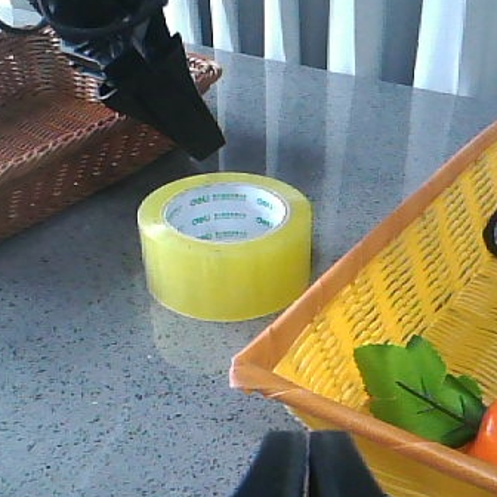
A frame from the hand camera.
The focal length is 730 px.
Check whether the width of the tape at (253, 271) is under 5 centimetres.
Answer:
Nope
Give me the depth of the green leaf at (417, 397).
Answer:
32.4 centimetres
